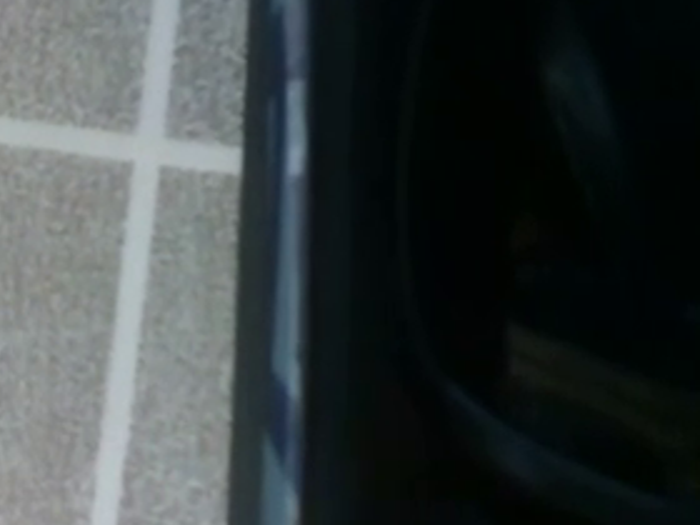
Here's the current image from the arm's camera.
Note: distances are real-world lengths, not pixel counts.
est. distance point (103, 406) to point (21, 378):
1.0 cm.
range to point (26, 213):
16.6 cm.
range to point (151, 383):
16.8 cm.
